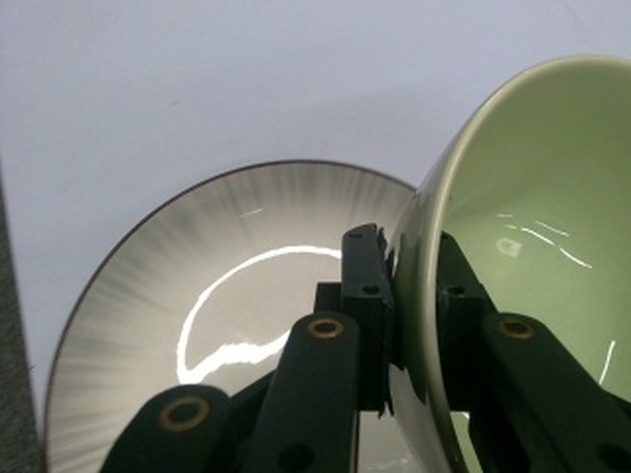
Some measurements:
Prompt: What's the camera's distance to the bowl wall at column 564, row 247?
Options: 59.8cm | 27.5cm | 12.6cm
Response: 12.6cm

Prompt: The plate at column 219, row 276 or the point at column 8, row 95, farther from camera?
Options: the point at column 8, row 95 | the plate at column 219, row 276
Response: the point at column 8, row 95

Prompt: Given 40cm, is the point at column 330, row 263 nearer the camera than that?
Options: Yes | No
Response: Yes

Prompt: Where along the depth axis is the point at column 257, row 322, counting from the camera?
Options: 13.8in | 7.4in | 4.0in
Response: 7.4in

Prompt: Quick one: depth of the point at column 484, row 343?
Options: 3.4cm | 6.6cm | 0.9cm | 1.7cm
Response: 6.6cm

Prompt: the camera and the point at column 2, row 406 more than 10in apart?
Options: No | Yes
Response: Yes

